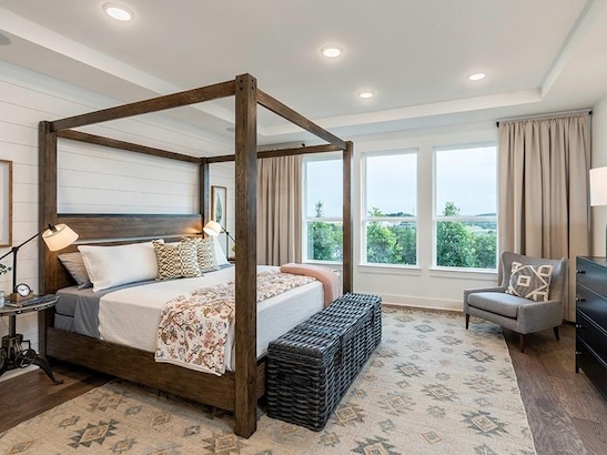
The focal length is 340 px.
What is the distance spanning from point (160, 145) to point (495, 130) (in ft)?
14.0

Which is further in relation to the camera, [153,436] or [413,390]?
[413,390]

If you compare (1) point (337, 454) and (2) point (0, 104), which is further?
(2) point (0, 104)

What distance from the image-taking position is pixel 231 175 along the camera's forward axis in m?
5.44

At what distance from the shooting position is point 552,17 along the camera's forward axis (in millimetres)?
2312

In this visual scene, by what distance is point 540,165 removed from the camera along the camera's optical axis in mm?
4003

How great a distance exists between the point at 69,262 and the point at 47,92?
1.51m

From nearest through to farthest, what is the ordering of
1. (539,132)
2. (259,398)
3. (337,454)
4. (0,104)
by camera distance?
(337,454), (259,398), (0,104), (539,132)

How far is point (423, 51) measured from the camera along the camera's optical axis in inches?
112

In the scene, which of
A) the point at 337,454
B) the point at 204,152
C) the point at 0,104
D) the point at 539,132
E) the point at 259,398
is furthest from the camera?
the point at 204,152

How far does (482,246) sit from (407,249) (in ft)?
3.28

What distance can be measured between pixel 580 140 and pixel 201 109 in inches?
175

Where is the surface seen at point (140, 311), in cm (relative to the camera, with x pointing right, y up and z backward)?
(-116, -60, -248)

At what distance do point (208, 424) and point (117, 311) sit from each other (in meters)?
1.08

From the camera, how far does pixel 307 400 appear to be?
6.90 feet

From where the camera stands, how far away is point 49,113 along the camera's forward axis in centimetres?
310

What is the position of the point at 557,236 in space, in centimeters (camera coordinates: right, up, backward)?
(304, -11, -395)

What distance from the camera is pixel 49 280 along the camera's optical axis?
2.99 meters

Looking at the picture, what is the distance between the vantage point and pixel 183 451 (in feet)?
6.32

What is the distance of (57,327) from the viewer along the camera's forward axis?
2.94m

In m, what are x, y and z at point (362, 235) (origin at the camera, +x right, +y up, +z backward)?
(0.93, -0.13, -5.29)

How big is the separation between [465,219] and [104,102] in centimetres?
457

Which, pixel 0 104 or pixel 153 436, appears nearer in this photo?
pixel 153 436
